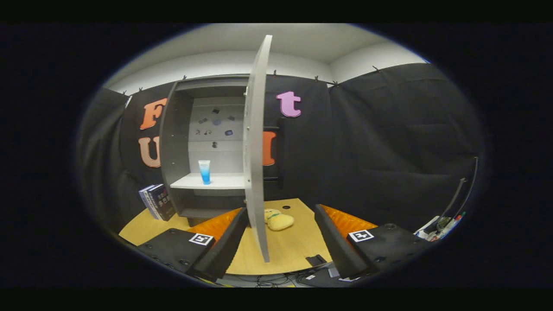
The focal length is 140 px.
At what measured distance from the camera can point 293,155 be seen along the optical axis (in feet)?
3.494

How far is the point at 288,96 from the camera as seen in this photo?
1018mm

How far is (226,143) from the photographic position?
795 millimetres

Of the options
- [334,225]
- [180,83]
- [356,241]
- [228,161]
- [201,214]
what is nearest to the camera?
[356,241]

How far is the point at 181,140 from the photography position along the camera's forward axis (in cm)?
62.5

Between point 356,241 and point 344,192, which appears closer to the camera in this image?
point 356,241

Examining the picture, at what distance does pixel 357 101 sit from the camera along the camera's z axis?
94.0 cm

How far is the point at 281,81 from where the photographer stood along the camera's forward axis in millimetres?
1032

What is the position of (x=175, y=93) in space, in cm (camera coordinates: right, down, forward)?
(-48.5, -35.8, 44.7)

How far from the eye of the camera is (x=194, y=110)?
2.342 feet

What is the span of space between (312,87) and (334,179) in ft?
3.152

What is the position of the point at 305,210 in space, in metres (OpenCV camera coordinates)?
(0.166, 0.370, 0.871)

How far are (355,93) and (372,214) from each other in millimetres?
1112

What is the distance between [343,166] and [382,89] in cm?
81.3

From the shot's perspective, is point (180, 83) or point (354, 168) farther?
point (354, 168)

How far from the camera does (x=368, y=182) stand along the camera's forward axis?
0.865 meters

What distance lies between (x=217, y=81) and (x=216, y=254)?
689 millimetres
